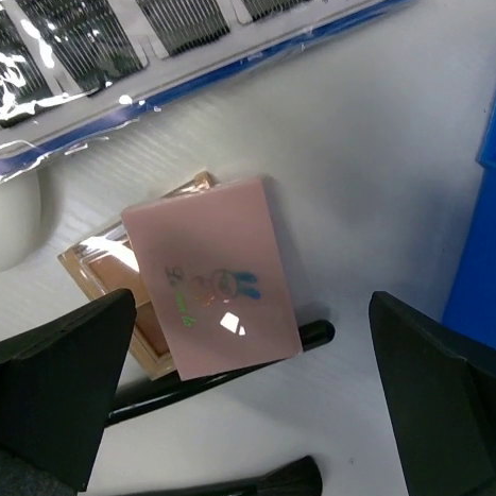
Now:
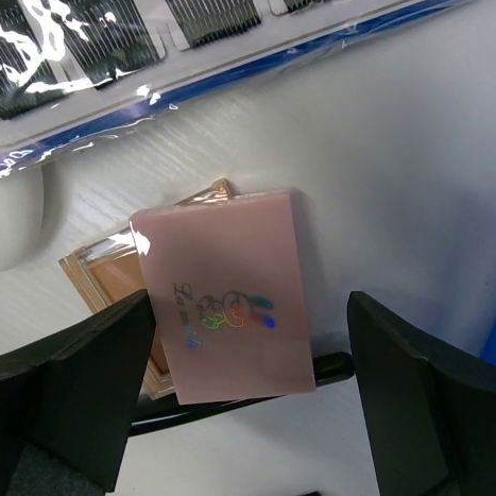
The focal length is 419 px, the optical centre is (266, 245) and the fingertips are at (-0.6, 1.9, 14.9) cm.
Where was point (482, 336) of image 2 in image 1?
[442, 299]
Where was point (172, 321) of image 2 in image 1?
[167, 302]
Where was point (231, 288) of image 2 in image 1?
[218, 267]
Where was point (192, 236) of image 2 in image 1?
[179, 223]
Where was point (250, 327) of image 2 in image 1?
[238, 301]
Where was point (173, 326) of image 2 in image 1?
[169, 307]
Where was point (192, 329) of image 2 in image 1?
[187, 308]
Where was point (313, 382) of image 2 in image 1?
[301, 350]
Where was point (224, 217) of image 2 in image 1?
[206, 203]
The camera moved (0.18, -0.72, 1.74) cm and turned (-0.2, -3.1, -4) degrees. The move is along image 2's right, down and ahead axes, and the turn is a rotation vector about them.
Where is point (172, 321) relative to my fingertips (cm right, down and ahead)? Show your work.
In image 1: (167, 302)
Lens distortion: small
Corrected for the turn = (167, 302) rotated by (0.2, 3.1, 4) degrees = (187, 294)
Disparity in y = 294 - 321 = -27 px
Pixels from centre = 294 - 245 = 49 px
Depth = (focal length × move down - pixels from centre × move ahead) / disparity = (419 × (-0.72) - 49 × 1.74) / (-27) = (-301.68 - 85.26) / (-27) = -386.94 / (-27) = 14.3 cm
Right of the camera = (x - centre x) × depth / focal length = (172 - 266) × 14.3 / 419 = -3.2 cm
Down from the camera = (y - centre y) × depth / focal length = (321 - 245) × 14.3 / 419 = 2.6 cm
Offset = (right, down, depth) - fingertips = (-3.2, 2.6, 14.3) - (-0.6, 1.9, 14.9) = (-2.6, 0.7, -0.6) cm
Between the fingers? maybe
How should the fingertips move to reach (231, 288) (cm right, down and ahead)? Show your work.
In image 1: (218, 267)
Lens distortion: small
Corrected for the turn = (218, 267) rotated by (0.2, 3.1, 4) degrees = (239, 263)
Disparity in y = 263 - 288 = -25 px
Pixels from centre = 263 - 245 = 18 px
Depth = (focal length × move down - pixels from centre × move ahead) / disparity = (419 × (-0.72) - 18 × 1.74) / (-25) = (-301.68 - 31.32) / (-25) = -333 / (-25) = 13.3 cm
Right of the camera = (x - centre x) × depth / focal length = (231 - 266) × 13.3 / 419 = -1.1 cm
Down from the camera = (y - centre y) × depth / focal length = (288 - 245) × 13.3 / 419 = 1.4 cm
Offset = (right, down, depth) - fingertips = (-1.1, 1.4, 13.3) - (-0.6, 1.9, 14.9) = (-0.5, -0.5, -1.6) cm
Between the fingers? maybe
